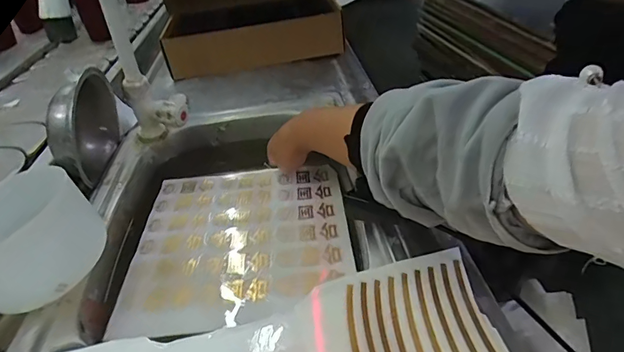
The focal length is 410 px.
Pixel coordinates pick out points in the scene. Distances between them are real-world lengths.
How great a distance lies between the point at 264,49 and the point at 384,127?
2.067 feet

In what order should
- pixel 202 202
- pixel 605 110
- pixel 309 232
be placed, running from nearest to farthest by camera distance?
1. pixel 605 110
2. pixel 309 232
3. pixel 202 202

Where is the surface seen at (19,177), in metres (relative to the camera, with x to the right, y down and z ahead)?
(-0.269, 0.001, 0.379)

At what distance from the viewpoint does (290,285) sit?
0.440 m

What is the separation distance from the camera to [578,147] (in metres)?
0.209

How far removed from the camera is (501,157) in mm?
250

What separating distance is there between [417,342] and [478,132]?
170 millimetres

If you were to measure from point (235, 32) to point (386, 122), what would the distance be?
62.8 centimetres

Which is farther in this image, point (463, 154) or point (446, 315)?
point (446, 315)

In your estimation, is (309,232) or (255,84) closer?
(309,232)

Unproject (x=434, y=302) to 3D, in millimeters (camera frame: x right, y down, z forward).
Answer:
(104, 107, 348)

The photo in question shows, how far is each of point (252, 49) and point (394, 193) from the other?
0.659 m

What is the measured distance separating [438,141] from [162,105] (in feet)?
1.472

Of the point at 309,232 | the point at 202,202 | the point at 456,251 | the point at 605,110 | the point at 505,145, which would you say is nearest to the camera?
the point at 605,110

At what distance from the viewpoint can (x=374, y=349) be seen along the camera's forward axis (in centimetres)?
30.5

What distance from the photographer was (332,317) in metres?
0.326

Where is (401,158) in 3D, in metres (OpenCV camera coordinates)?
(0.066, -0.013, 0.304)

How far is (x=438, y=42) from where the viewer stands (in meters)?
2.187

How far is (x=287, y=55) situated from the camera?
0.896 meters

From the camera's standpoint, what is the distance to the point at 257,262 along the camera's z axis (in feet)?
1.547

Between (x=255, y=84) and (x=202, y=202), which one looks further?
(x=255, y=84)

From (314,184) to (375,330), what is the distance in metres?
0.294

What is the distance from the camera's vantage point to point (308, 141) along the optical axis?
476 mm
